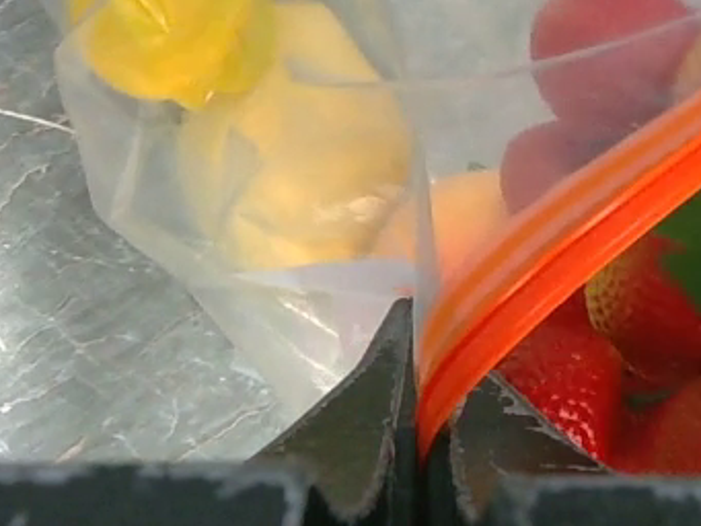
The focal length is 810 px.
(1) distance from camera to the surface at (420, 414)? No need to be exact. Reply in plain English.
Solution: Its depth is about 9 centimetres.
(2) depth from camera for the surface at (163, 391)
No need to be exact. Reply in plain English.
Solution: The depth is 32 centimetres.
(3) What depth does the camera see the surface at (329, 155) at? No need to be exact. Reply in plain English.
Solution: Depth: 30 centimetres.
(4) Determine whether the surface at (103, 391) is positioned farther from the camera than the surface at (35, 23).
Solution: Yes
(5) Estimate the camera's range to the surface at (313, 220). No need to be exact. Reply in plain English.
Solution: Roughly 30 centimetres.
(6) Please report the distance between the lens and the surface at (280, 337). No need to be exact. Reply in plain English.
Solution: Roughly 32 centimetres from the viewpoint.
